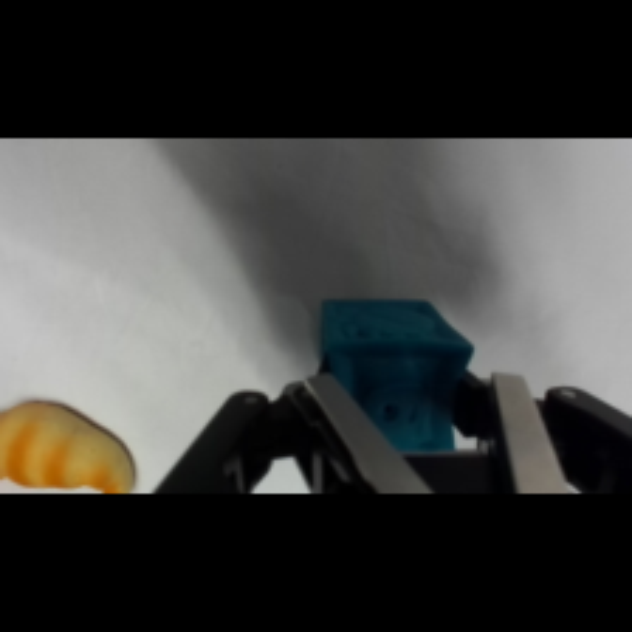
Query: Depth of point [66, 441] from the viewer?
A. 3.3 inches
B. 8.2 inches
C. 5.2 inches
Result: B
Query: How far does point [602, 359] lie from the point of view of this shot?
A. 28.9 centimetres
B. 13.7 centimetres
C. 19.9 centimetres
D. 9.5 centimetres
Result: C
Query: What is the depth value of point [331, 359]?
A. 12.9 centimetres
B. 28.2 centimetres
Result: A
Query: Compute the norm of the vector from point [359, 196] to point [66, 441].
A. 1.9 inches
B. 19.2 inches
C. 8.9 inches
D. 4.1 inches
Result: C
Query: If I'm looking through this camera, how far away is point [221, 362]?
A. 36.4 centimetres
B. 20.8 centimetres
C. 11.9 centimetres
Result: B
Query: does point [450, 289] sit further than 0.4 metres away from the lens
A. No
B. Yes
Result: A
